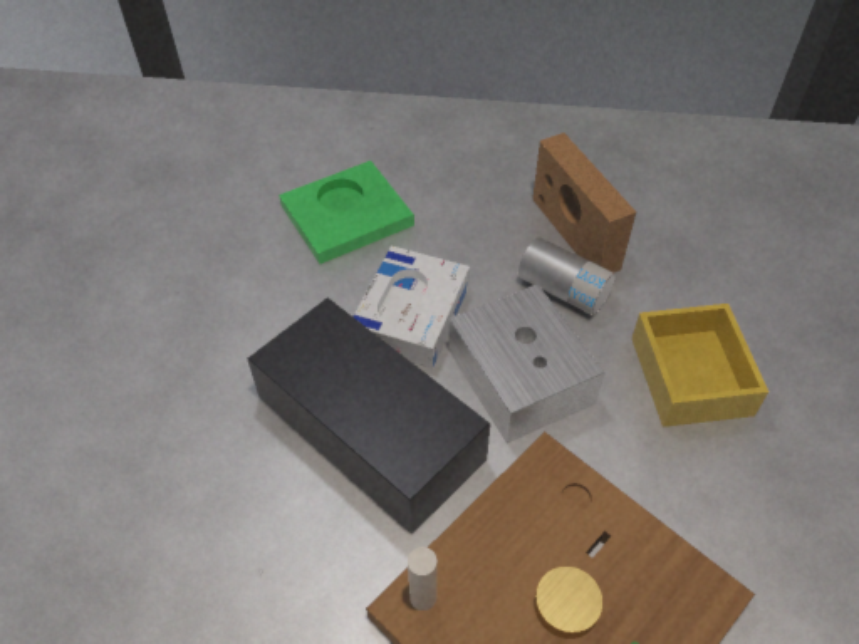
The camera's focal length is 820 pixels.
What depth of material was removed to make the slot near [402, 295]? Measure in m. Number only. 0.009
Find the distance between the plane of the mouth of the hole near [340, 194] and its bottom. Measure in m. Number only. 0.010
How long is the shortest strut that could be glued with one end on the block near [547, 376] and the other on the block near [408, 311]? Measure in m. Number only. 0.005
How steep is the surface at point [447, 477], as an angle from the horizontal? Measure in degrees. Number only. 89
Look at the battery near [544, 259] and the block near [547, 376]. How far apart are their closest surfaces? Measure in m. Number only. 0.017
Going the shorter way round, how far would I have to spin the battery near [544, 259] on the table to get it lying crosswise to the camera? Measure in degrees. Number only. 36
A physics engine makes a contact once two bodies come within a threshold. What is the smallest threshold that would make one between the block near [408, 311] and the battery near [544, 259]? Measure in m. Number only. 0.035
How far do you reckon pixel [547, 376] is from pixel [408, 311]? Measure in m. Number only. 0.115
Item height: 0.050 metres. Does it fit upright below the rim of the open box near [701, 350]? No
